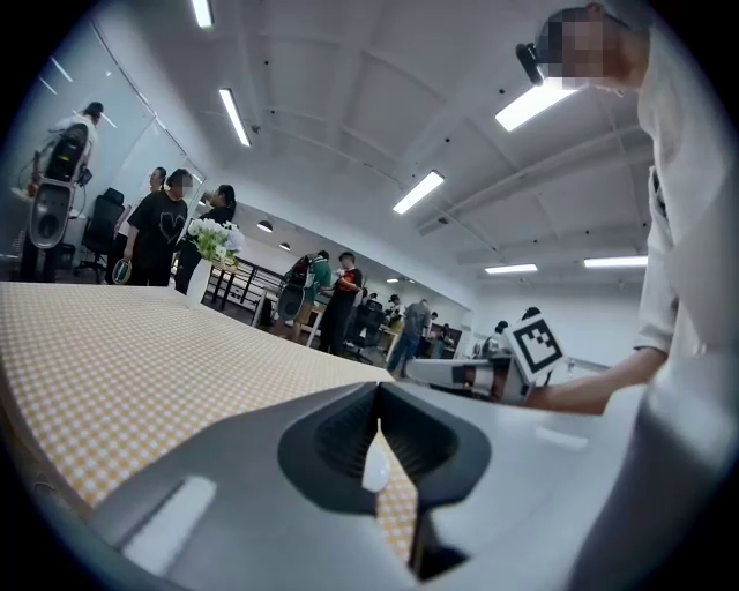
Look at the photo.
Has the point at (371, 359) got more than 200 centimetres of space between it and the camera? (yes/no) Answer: Yes.
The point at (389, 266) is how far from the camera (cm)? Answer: Roughly 406.7 centimetres.
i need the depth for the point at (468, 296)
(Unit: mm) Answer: Maybe 4799 millimetres.
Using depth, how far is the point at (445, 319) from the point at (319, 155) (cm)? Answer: Around 556.7 centimetres, point to point.
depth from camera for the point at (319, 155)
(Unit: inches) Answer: I'd say 120.3 inches.
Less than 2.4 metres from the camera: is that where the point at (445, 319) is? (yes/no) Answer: No.
